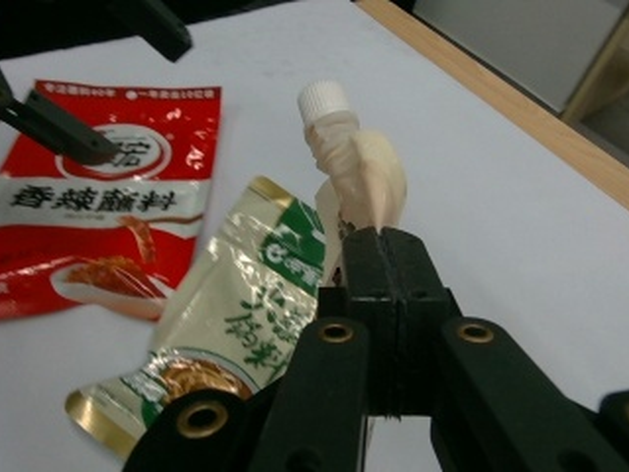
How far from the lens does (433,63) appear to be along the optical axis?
48.4 centimetres

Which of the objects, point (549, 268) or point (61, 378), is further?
point (549, 268)

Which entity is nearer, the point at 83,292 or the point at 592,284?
the point at 83,292

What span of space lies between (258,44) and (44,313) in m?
0.347

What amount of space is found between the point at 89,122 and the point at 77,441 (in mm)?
254

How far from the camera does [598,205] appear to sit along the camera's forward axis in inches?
14.37

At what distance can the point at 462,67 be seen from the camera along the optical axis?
1.700 feet

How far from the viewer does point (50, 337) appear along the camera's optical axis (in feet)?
0.863

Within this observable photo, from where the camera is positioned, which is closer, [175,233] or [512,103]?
[175,233]

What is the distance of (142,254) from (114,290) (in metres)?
0.027

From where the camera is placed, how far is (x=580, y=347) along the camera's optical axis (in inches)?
11.07

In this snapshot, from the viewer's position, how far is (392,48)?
49.5 cm

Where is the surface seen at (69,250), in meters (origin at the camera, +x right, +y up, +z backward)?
(-0.150, -0.009, -0.271)

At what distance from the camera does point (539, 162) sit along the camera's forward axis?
39.4 cm

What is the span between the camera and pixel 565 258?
326 millimetres

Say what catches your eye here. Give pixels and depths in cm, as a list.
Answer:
- red pouch (93, 209): 31.0 cm

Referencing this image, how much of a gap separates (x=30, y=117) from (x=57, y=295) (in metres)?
0.120

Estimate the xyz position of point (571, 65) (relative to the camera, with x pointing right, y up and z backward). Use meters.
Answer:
(0.809, 0.536, -1.286)
